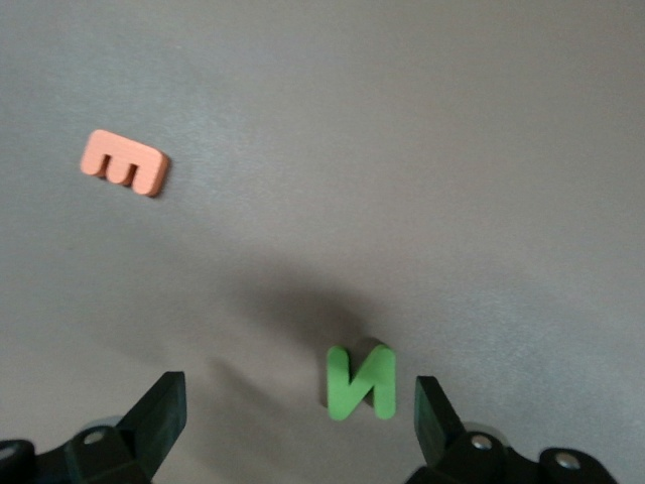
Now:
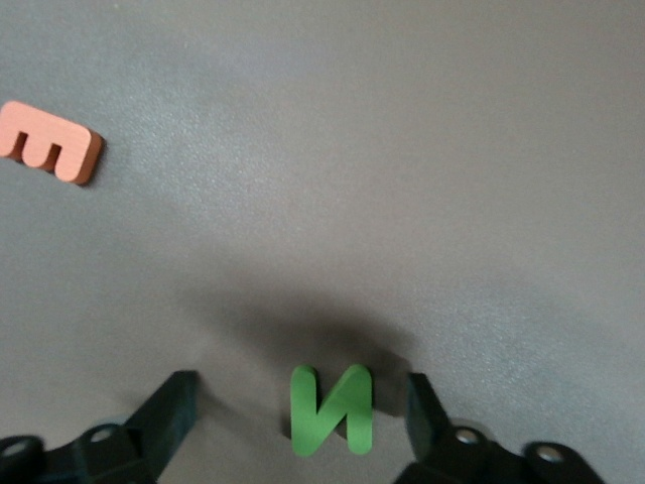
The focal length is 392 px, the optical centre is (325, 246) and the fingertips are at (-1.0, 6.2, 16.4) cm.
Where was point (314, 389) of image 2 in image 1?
[346, 364]
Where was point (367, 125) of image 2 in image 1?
[388, 142]
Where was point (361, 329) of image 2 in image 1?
[385, 315]
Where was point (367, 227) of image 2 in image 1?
[390, 229]
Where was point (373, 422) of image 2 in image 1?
[395, 393]
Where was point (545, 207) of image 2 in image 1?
[542, 210]
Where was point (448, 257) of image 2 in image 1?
[459, 254]
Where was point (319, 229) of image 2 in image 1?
[350, 231]
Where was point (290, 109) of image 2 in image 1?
[324, 130]
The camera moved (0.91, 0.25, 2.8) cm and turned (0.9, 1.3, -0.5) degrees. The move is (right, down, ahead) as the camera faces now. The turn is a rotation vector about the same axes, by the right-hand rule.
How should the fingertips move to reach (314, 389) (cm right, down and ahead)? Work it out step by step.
Match in image 1: (346, 364)
Lens distortion: small
Corrected for the turn = (346, 364) rotated by (-0.9, -1.3, 0.5) degrees = (336, 371)
Shift in x = 336 - 314 = 22 px
Pixels from centre = 336 - 325 = 11 px
Depth = (focal length · move right - pixels from centre · move ahead) / shift = (392 · 0.91 - 11 · 2.8) / 22 = (356.72 - 30.8) / 22 = 325.92 / 22 = 14.8 cm
Right of the camera = (x - centre x) · depth / focal length = (314 - 325) · 14.8 / 392 = -0.4 cm
Down from the camera = (y - centre y) · depth / focal length = (389 - 246) · 14.8 / 392 = 5.4 cm
From the fingertips = (right, down, depth) - fingertips = (-0.4, 5.4, 14.8) - (-1.0, 6.2, 16.4) = (0.6, -0.8, -1.6) cm
Would closing now pinch that exact spot? yes
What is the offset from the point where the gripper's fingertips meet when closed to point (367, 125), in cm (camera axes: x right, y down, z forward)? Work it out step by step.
Match in image 1: (388, 142)
Lens distortion: small
Corrected for the turn = (388, 142) rotated by (-0.9, -1.3, 0.5) degrees = (380, 149)
Shift in y = 149 - 125 = 24 px
Pixels from centre = 149 - 246 = -97 px
Depth = (focal length · move down - pixels from centre · move ahead) / shift = (392 · 0.25 - (-97) · 2.8) / 24 = (98 - (-271.6)) / 24 = 369.6 / 24 = 15.4 cm
Right of the camera = (x - centre x) · depth / focal length = (367 - 325) · 15.4 / 392 = 1.7 cm
Down from the camera = (y - centre y) · depth / focal length = (125 - 246) · 15.4 / 392 = -4.8 cm
From the fingertips = (right, down, depth) - fingertips = (1.7, -4.8, 15.4) - (-1.0, 6.2, 16.4) = (2.7, -11.0, -1.0) cm
Would closing now pinch that exact spot? no
